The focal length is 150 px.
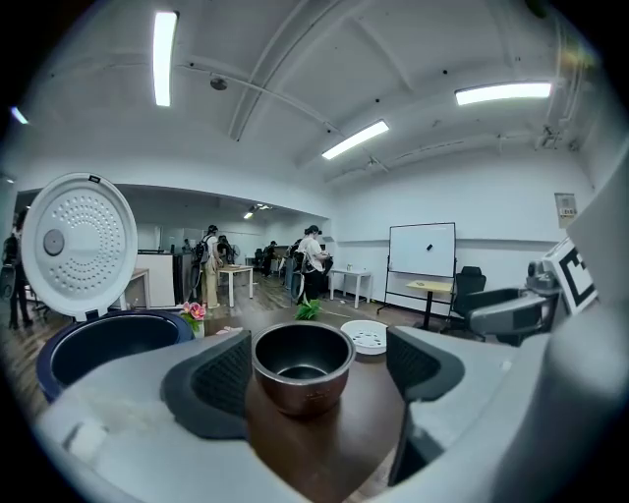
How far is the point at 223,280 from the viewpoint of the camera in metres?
4.354

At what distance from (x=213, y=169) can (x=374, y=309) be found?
412.8 centimetres

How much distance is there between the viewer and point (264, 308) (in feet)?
8.522

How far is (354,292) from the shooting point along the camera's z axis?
11.893 ft

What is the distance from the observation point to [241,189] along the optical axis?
2.519 meters

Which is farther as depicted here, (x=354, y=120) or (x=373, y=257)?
(x=373, y=257)

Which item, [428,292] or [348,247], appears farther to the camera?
[348,247]

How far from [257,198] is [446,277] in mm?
3697

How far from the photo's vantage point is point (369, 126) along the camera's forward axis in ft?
4.947

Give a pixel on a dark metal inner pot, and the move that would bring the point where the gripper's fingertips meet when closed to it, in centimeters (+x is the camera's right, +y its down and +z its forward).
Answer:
(303, 363), offset (-5.8, 26.0, 26.5)

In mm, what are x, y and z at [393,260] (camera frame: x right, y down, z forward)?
(1404, 85, 2677)

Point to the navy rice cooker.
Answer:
[98,345]

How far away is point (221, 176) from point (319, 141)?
2022 millimetres

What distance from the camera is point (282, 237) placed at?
5.689 metres

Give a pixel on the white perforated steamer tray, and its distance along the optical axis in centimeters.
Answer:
(364, 335), 57.5 centimeters

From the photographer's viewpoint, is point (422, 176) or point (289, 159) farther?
point (289, 159)

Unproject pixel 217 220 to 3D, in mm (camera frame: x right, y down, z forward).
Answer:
(-3728, -1307, 4689)

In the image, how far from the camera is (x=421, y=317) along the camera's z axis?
2.296m

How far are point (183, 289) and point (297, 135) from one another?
3541 mm

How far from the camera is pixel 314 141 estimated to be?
257.0 centimetres
